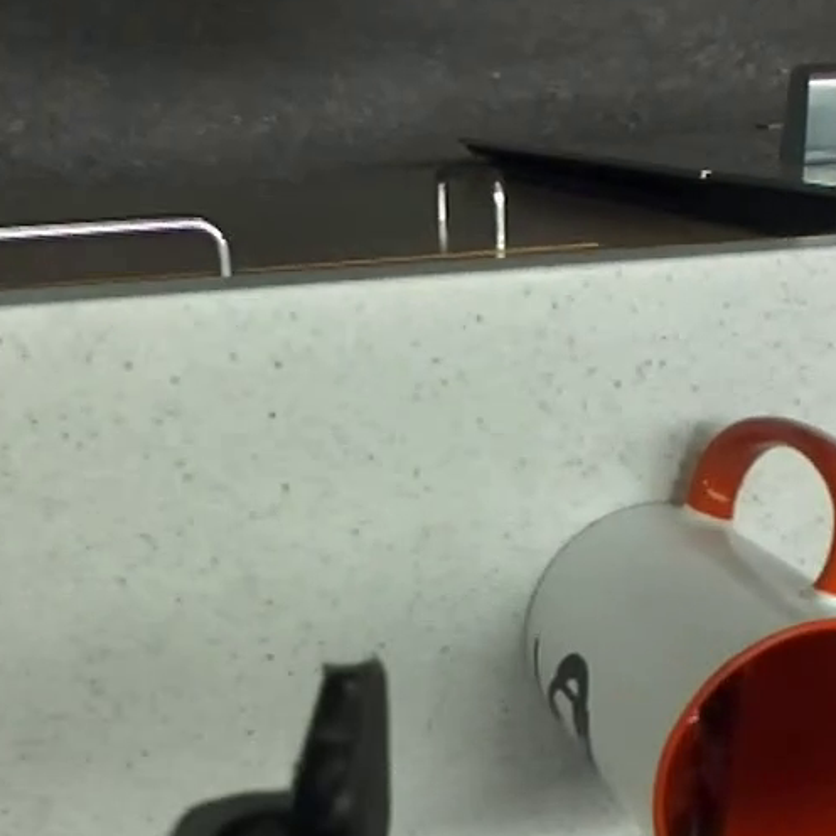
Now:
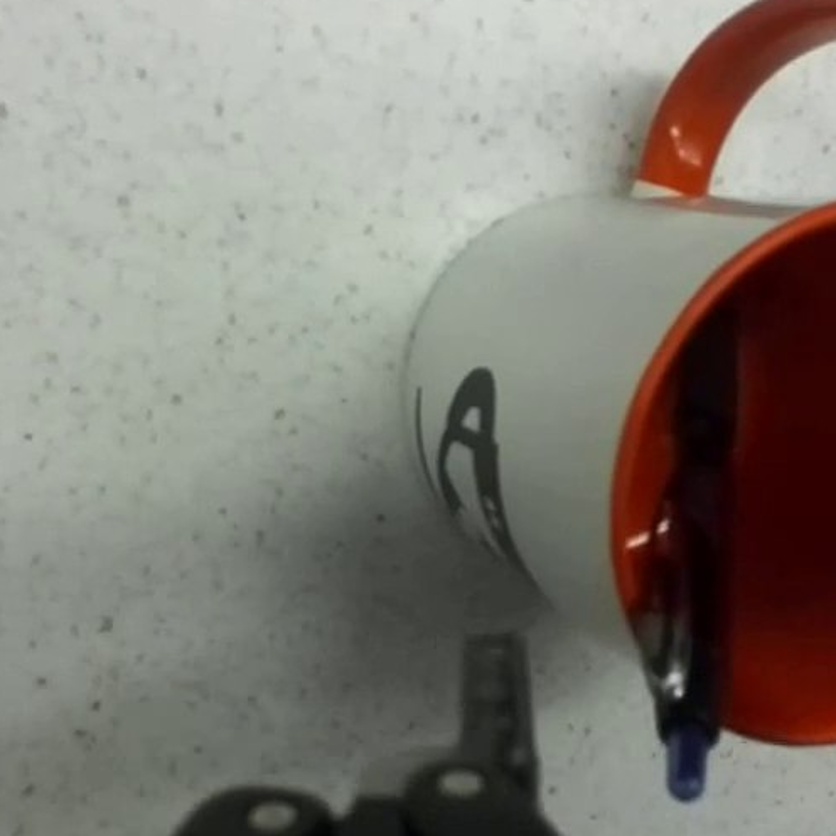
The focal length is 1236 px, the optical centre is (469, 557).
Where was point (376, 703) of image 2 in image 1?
[500, 824]
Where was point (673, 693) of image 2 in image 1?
out of view
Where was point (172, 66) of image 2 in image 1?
[387, 450]
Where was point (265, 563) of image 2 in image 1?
[432, 740]
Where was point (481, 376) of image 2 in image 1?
[578, 660]
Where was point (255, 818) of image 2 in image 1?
on the gripper
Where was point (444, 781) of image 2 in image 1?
on the gripper
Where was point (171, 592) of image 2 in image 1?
hidden
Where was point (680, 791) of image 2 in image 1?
out of view
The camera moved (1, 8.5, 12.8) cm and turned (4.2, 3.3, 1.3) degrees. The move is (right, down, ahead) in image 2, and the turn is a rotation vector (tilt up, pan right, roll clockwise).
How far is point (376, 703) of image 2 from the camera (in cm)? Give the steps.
In image 1: (500, 824)
Lens distortion: small
Corrected for the turn = (500, 824) rotated by (-4.2, -3.3, -1.3) degrees = (436, 921)
Disparity in y = 921 - 703 = 218 px
Pixels from centre = 921 - 557 = 364 px
Depth = (focal length × move down - pixels from centre × move ahead) / disparity = (1236 × 8.5 - 364 × 12.8) / 218 = (10506 - 4659.2) / 218 = 5846.8 / 218 = 26.8 cm
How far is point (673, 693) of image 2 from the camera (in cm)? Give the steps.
In image 1: out of view, so can't triangulate
Estimated depth ≈ 16.2 cm
